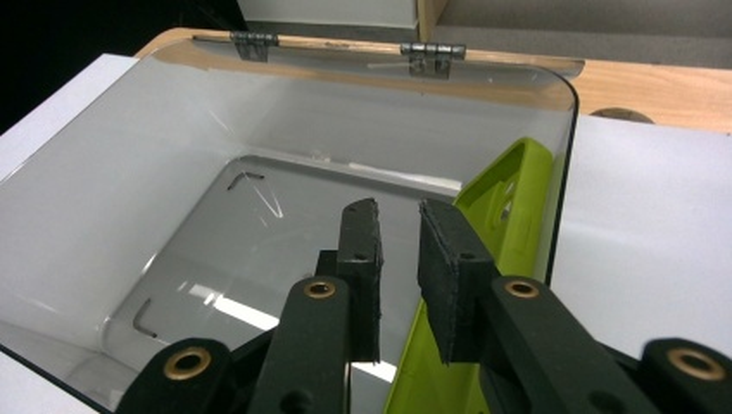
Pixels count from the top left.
Is it point (656, 78) or point (88, 80) that's closer to the camera? Point (656, 78)
Estimate how far from the lens point (710, 269) is. Roughly 18.9 centimeters
Does point (26, 37) fall at a range of less than 70 centimeters from the camera? Nope
Estimate how far from the lens point (551, 304) is. Roughly 6.6 centimeters
